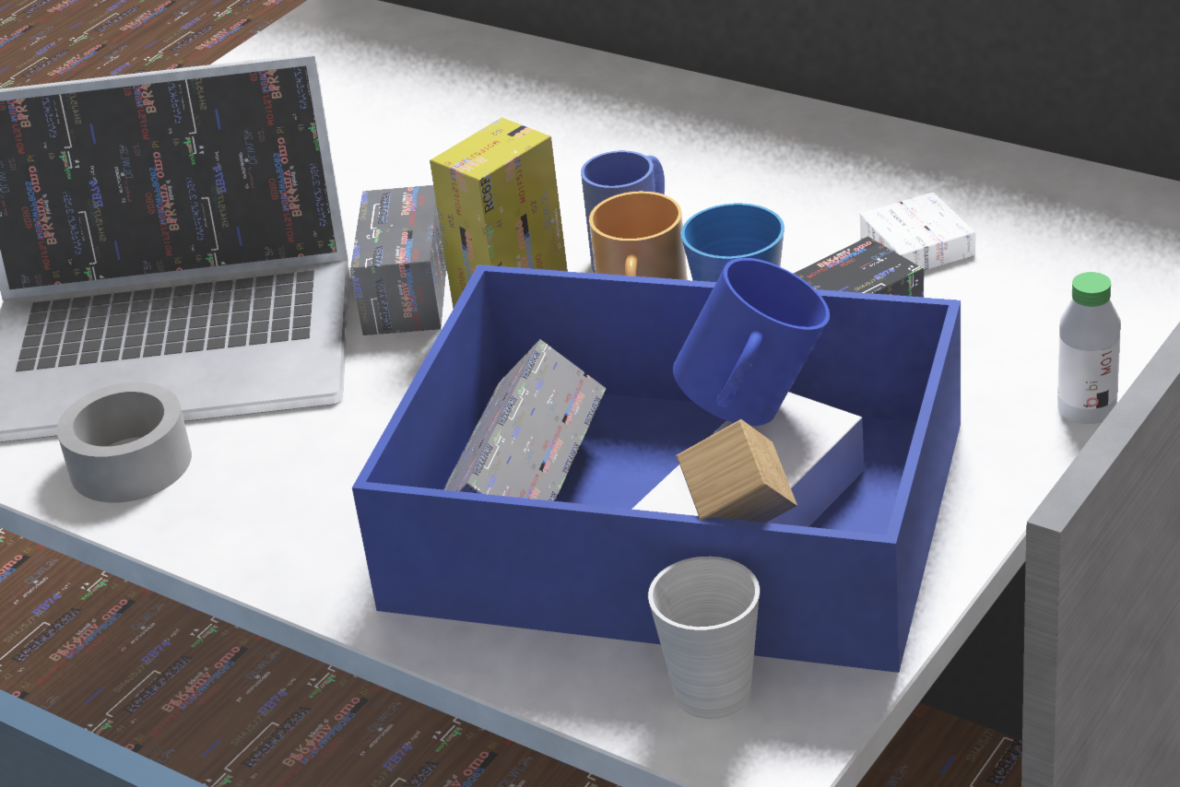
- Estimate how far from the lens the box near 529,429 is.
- 178 cm
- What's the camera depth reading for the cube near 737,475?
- 160 cm
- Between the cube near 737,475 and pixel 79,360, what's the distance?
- 72 cm
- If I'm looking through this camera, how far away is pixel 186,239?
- 212 cm
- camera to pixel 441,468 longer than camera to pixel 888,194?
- nope
